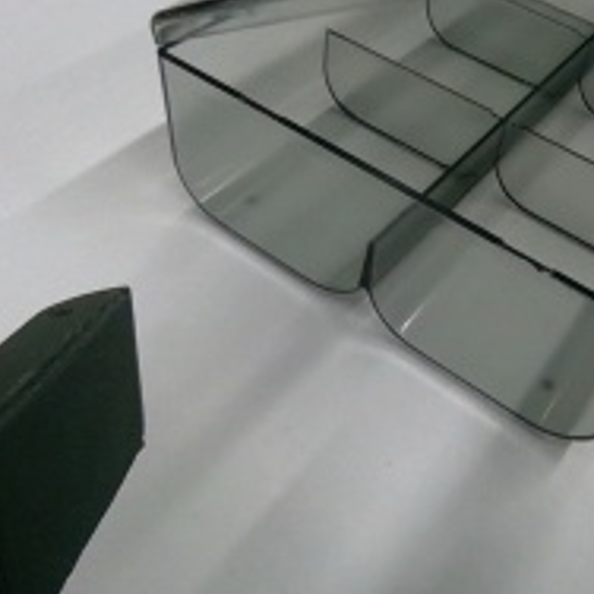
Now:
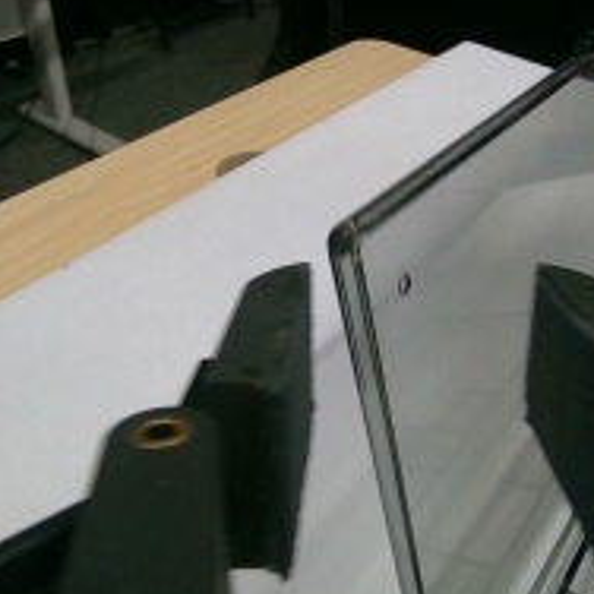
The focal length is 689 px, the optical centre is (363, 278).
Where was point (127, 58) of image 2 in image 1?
out of view
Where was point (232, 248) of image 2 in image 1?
out of view
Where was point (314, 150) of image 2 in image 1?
out of view
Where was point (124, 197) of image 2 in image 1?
out of view
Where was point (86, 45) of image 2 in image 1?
out of view
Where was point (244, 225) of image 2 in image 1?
out of view
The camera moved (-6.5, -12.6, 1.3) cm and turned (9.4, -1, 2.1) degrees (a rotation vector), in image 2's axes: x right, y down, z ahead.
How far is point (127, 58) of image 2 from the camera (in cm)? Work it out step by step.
Same point in image 1: out of view, so can't triangulate
Depth by eye ≈ 206.0 cm
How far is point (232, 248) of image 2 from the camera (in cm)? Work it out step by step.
Same point in image 1: out of view, so can't triangulate
Depth by eye ≈ 34.6 cm
